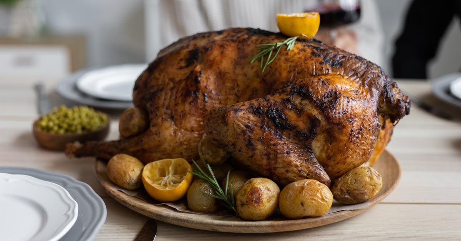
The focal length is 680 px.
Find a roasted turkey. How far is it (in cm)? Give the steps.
Location: (262, 107)
Edges: (68, 146), (407, 109)
Span in the image = √((407 - 68)² + (146 - 109)²) = 341 px
True span ≈ 41.2 cm
Distance from the camera = focal length · true span / span in the image = 680 · 41.2 / 341 = 82.2 cm
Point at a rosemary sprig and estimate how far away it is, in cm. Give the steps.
Location: (271, 50)
Edges: (249, 62), (303, 34)
Span in the image = √((303 - 249)² + (62 - 34)²) = 61 px
True span ≈ 7.5 cm
Distance from the camera = focal length · true span / span in the image = 680 · 7.5 / 61 = 83.6 cm
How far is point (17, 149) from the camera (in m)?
1.021
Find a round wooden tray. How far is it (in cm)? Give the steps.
Location: (241, 224)
Edges: (112, 196), (393, 190)
Span in the image = √((393 - 112)² + (196 - 190)²) = 281 px
True span ≈ 31.1 cm
Distance from the camera = focal length · true span / span in the image = 680 · 31.1 / 281 = 75.3 cm
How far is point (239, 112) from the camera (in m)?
0.793
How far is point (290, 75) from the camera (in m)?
0.832
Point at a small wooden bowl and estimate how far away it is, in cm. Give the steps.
Location: (68, 138)
Edges: (37, 139), (108, 133)
Span in the image = √((108 - 37)² + (139 - 133)²) = 71 px
True span ≈ 10.5 cm
Distance from the camera = focal length · true span / span in the image = 680 · 10.5 / 71 = 100.6 cm
